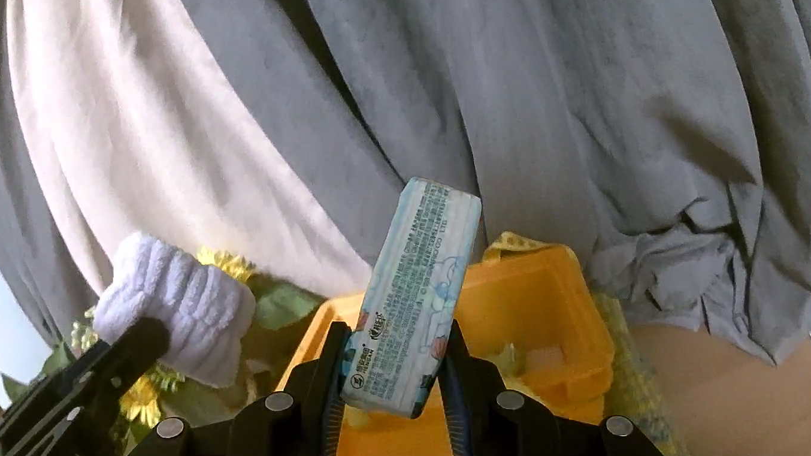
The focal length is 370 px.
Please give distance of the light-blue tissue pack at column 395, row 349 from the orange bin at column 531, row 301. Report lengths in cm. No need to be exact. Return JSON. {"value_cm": 34}
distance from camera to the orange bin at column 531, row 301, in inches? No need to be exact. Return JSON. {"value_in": 16}
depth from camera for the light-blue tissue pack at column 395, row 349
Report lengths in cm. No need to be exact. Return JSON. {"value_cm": 10}
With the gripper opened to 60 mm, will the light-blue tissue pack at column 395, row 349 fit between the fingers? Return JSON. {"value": true}
